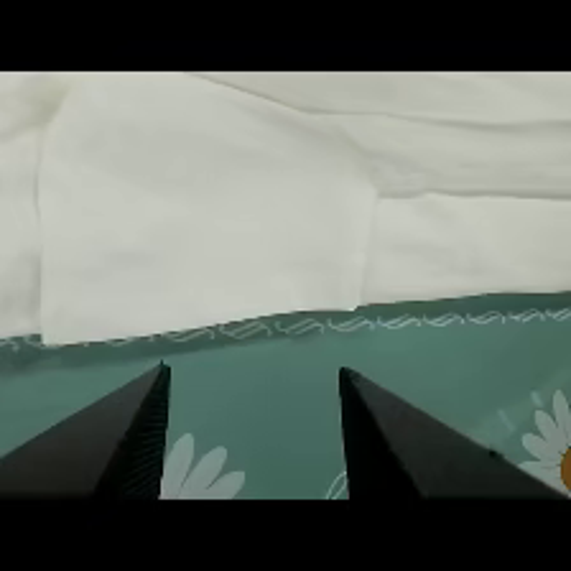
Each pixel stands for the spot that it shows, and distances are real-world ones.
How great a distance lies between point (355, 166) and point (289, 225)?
0.06 m

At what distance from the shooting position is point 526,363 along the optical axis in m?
0.43

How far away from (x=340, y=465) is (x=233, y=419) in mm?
77

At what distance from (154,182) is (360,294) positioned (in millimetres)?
144

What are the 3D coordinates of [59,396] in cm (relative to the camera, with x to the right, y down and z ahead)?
(-10.8, 5.3, 32.2)

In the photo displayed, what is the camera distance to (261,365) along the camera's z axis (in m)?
0.36

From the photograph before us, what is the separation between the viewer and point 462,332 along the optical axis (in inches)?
16.26

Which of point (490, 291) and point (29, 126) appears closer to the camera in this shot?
point (29, 126)

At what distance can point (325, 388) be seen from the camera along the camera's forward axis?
0.38m

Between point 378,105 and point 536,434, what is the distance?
256 millimetres

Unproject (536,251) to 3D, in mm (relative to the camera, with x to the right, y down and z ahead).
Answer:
(192, -31, 434)

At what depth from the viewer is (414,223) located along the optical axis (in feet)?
1.31

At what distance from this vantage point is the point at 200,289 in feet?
1.14

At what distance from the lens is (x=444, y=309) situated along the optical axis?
0.41 meters

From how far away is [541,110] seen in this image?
43.5cm

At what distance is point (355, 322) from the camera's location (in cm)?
38.4

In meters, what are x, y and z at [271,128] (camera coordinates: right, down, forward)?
(0.003, -0.099, 0.364)

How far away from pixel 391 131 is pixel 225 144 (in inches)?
4.41

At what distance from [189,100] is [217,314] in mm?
123

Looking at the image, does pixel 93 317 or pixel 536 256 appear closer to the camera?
pixel 93 317
